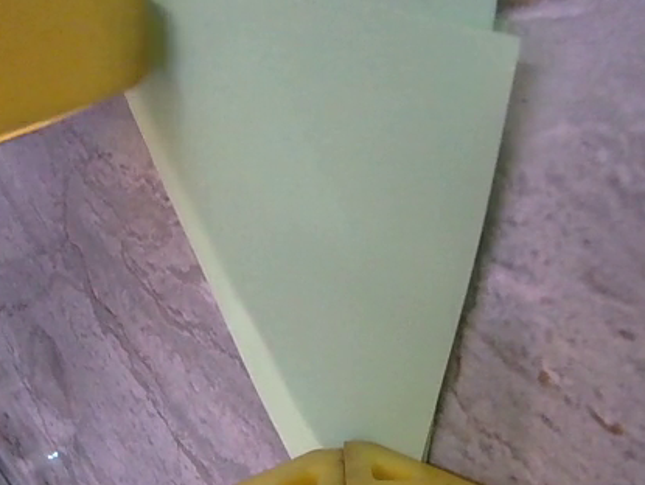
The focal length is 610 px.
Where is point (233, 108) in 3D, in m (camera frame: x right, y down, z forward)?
(-0.013, -0.021, 0.093)

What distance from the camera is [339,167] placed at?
8.0 centimetres

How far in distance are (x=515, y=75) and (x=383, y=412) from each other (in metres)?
0.049

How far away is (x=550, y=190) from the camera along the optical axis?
0.204 feet

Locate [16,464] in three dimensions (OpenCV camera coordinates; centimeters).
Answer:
(-12.5, 9.0, 24.8)

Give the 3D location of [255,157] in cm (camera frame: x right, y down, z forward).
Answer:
(-1.0, -1.3, 9.2)

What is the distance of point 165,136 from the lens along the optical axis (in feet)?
0.358

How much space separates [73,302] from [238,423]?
70 mm

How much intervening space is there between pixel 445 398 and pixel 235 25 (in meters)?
0.060

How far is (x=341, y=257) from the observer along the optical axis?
84mm

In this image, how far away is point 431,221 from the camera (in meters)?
0.073

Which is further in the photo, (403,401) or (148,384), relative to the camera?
(148,384)

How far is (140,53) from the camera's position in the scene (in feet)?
0.299

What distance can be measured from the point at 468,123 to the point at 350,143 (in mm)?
17

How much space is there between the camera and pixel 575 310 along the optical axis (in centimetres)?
6.3

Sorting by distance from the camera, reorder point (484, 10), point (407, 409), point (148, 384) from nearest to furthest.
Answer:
point (484, 10)
point (407, 409)
point (148, 384)

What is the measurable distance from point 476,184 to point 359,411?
1.56 inches

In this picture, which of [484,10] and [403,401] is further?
[403,401]

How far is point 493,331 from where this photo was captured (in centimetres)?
7.1

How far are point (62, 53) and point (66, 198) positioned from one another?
0.076 metres

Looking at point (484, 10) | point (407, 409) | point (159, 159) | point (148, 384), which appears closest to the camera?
point (484, 10)

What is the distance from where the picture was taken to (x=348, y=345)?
3.44 inches

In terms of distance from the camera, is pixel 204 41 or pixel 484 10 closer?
pixel 484 10
